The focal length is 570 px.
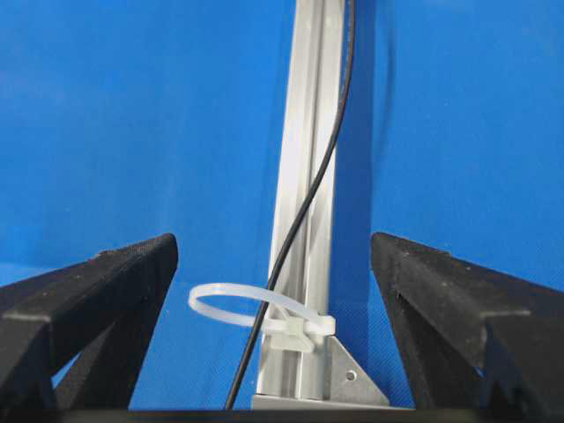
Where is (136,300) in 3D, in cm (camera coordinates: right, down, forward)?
(-3.0, 1.7, 12.2)

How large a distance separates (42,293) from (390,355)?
217mm

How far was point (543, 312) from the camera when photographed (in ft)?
0.281

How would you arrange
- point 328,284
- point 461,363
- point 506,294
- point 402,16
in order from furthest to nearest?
point 402,16 → point 328,284 → point 461,363 → point 506,294

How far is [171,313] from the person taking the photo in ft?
0.962

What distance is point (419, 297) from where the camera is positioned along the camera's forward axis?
117 millimetres

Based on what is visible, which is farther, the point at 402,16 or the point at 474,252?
the point at 402,16

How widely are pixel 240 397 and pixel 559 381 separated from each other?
221 millimetres

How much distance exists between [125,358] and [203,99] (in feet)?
0.820

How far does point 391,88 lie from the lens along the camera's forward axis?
35.0cm

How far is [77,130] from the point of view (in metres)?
0.344

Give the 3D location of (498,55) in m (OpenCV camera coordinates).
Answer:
(0.138, -0.103, 0.359)

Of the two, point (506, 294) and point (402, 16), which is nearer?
point (506, 294)

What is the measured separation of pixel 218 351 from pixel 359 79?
185mm

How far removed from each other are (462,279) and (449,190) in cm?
22.7

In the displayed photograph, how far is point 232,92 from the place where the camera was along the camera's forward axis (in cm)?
35.3

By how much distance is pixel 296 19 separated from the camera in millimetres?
333

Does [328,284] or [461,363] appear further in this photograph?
[328,284]

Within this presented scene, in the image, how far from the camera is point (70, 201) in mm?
323

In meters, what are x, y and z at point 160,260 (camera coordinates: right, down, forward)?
(-0.029, 0.010, 0.139)

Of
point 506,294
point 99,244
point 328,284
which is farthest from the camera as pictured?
point 99,244

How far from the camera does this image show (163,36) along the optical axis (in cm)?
37.4

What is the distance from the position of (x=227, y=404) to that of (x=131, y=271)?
16.8 cm
